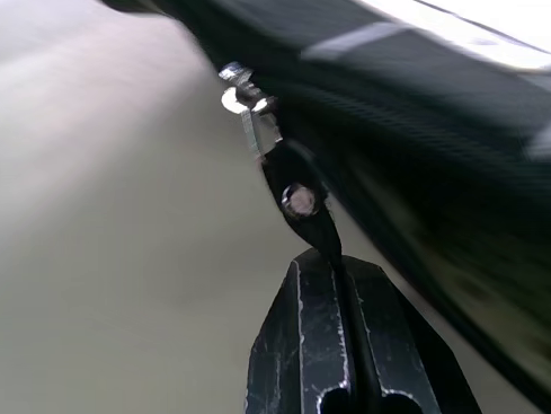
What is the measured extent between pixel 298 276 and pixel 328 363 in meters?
0.021

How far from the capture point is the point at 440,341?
65 mm

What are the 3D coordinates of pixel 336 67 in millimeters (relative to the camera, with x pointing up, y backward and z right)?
(24, -76, 11)

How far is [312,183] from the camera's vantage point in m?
0.086

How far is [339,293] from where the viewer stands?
74 millimetres

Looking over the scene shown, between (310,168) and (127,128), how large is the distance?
103 mm

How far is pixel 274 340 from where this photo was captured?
67 millimetres

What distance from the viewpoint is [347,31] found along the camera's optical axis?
0.269ft

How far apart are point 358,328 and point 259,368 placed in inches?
0.62

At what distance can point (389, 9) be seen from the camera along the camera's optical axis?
0.291 ft

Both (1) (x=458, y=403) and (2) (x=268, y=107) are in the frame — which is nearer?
(1) (x=458, y=403)

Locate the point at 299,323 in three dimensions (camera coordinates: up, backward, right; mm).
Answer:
(-17, -66, 4)

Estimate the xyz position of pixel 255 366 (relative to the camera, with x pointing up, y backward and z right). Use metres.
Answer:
(-0.024, -0.066, -0.003)

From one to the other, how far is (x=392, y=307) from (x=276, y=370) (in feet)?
0.070

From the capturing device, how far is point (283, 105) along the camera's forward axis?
0.274ft

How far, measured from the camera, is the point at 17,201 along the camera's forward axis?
157 millimetres

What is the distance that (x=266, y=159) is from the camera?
0.092 metres

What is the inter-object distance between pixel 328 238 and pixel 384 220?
0.013 m

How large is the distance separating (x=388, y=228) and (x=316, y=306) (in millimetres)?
19
